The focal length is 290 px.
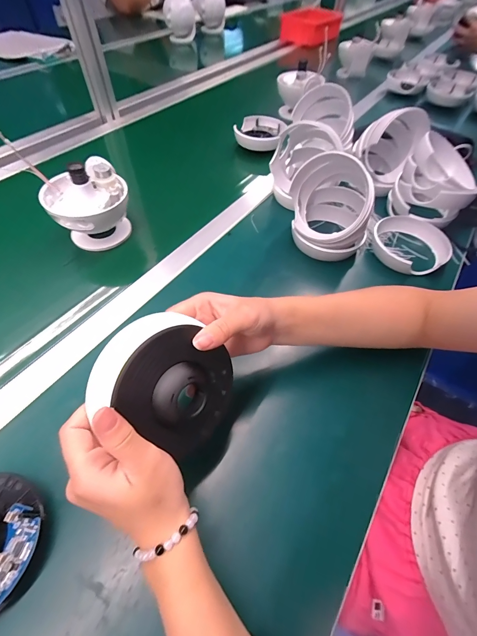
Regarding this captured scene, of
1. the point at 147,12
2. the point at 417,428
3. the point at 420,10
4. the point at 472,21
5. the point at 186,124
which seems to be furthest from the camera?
the point at 147,12

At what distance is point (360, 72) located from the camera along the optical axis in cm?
103.5

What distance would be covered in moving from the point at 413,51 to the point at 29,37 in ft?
5.330

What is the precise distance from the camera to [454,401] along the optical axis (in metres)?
0.808

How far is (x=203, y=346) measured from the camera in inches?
8.55

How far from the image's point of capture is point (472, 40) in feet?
3.456

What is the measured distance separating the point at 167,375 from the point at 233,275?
276mm

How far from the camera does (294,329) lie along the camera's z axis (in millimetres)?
286

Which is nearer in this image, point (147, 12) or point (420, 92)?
point (420, 92)

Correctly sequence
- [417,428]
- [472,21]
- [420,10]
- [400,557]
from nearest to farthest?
1. [400,557]
2. [417,428]
3. [472,21]
4. [420,10]

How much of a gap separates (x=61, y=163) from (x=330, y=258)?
0.728m

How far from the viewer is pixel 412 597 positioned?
322mm

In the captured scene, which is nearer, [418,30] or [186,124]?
[186,124]

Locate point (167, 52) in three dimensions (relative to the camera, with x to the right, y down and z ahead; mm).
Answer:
(-393, -1463, 1609)

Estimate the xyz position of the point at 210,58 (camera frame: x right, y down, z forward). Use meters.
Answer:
(-0.133, -1.245, 1.401)

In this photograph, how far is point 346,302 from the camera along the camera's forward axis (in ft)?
1.003

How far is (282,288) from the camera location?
0.457 m

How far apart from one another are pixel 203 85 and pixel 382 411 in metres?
1.035

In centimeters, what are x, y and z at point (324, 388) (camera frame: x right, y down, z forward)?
(10.7, 8.7, 36.2)

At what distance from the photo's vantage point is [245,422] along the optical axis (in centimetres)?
33.4

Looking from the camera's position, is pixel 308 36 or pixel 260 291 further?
pixel 308 36

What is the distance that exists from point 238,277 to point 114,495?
34.0 cm

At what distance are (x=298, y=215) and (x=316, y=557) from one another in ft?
1.399
